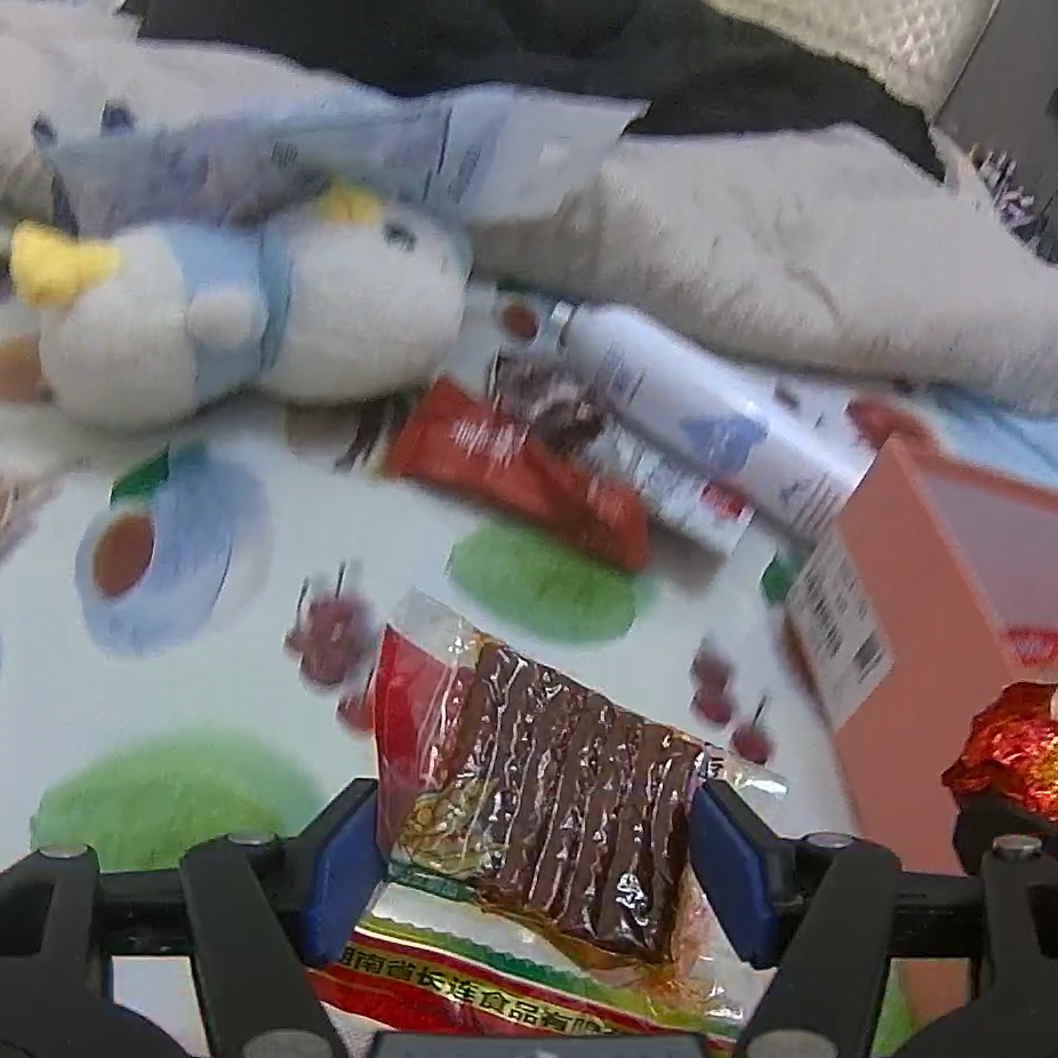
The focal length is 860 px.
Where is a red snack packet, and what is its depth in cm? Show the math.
Position in the image: (520, 464)
Edges: (402, 420), (649, 520)
Size in the image = sqrt((649 - 402)**2 + (520 - 420)**2) = 266 px
Physical size ~ 13.5 cm
Depth = focal length * physical size / size in the image = 860 * 13.5 / 266 = 43.6 cm
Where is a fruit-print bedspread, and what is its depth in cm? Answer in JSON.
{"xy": [167, 568], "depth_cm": 34.6}
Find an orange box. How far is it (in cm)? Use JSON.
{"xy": [886, 615], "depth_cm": 37.2}
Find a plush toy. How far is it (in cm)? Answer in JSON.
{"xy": [248, 329], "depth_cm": 35.5}
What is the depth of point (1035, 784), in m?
0.17
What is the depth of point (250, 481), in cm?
39.4
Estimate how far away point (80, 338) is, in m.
0.33
